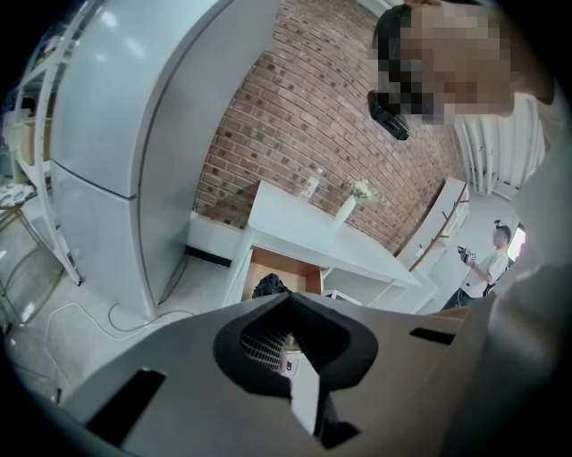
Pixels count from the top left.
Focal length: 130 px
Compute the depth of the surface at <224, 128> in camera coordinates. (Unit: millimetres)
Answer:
600 mm.
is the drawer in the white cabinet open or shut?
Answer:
it's open
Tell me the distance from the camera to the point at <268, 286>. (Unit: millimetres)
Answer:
271 mm.
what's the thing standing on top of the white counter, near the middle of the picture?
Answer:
a white vase with flowers
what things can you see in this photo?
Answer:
there's a tall fridge-like cabinet, a brick wall, a white counter with a drawer, a vase of flowers, some cables, two people and a gripper.
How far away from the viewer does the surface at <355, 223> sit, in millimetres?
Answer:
1063 mm.
